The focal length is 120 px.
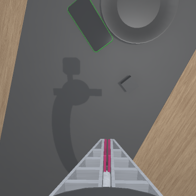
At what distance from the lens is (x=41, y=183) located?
569 millimetres

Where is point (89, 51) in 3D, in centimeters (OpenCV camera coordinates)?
(-2.5, -14.9, 39.8)

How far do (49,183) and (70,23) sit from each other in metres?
0.644

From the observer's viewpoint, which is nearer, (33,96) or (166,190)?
(33,96)

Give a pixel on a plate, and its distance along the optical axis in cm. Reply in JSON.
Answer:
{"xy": [139, 18], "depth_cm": 35.3}

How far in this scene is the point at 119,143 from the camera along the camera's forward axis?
0.473 metres

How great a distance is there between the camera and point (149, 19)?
0.350 metres

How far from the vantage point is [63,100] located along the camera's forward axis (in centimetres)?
45.3

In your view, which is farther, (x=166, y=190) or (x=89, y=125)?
(x=166, y=190)

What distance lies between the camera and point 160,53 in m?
0.373

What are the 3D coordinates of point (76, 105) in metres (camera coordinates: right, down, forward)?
(-0.074, 0.025, 0.451)

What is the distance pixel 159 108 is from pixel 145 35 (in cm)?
24.5

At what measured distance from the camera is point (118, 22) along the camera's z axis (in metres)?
0.359

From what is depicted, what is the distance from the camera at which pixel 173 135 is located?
1255 mm

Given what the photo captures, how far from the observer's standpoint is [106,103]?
0.437m

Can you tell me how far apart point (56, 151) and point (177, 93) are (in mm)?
1153

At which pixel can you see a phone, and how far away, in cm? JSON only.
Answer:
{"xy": [90, 24], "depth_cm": 37.0}

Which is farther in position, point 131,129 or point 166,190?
point 166,190

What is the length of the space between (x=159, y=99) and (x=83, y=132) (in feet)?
0.999
